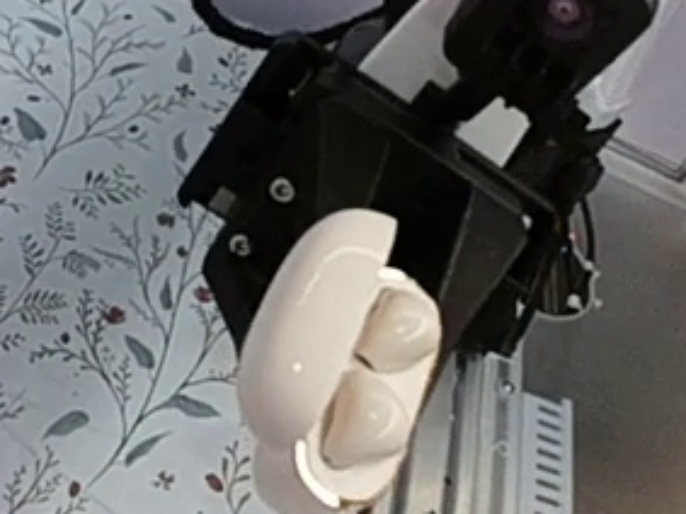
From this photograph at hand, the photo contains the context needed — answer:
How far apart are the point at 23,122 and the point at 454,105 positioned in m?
0.363

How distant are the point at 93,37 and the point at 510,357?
377mm

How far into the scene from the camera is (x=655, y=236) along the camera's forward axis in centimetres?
69.9

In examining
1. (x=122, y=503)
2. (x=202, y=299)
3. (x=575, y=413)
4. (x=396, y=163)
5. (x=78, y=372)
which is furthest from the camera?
(x=575, y=413)

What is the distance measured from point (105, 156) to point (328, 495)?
410 mm

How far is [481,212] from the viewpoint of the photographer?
0.214 meters

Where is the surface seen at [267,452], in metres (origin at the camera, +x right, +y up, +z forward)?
(-0.013, -0.036, 0.148)

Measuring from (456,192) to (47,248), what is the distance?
0.997 ft

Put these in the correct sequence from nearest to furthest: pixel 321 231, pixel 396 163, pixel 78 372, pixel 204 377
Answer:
pixel 321 231 → pixel 396 163 → pixel 78 372 → pixel 204 377

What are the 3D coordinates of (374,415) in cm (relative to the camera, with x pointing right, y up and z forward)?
(0.6, -2.8, 14.7)

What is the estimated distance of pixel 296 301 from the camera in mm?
141

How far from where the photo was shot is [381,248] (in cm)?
15.2

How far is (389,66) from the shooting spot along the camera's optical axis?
23.4cm

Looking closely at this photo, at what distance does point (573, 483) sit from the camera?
1.608ft

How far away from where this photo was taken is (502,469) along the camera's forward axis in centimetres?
47.7

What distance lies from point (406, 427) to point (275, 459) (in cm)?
2.4

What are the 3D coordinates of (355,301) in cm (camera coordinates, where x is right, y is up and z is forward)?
(0.2, -0.8, 14.3)

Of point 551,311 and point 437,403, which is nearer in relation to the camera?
point 437,403

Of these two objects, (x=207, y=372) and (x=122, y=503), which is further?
(x=207, y=372)

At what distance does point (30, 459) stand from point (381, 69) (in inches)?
10.17

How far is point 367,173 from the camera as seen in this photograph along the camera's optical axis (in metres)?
0.201

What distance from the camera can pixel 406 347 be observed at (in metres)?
0.160
